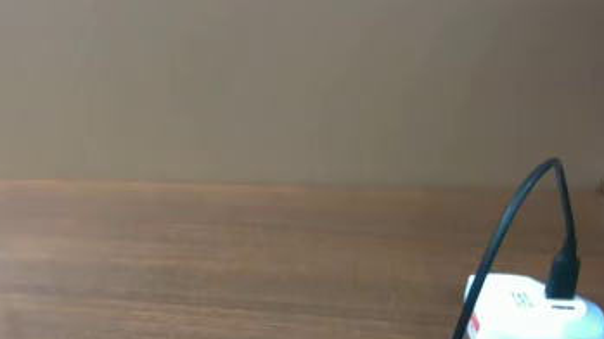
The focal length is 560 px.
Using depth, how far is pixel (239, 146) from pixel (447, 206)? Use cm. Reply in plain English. The Euclidean distance from pixel (239, 146) to pixel (447, 206) measures 22.8 cm.
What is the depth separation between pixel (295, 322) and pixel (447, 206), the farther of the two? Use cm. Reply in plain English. The difference in camera distance, pixel (447, 206) minus pixel (295, 322), is 19.0 cm.
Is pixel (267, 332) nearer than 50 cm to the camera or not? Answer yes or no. Yes.
